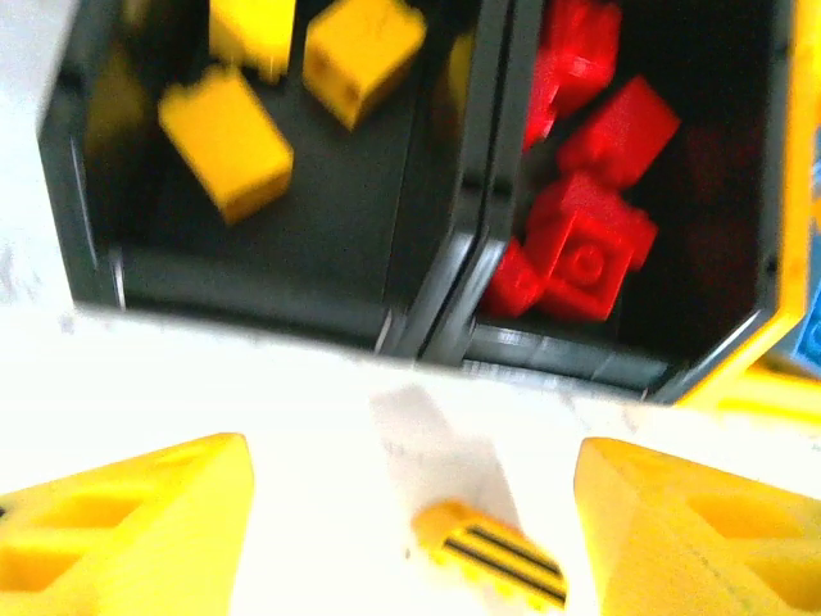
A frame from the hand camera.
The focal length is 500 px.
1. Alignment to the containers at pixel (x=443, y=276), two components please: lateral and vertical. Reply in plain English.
0.9 cm right and 0.2 cm up to line up with the containers at pixel (x=443, y=276).
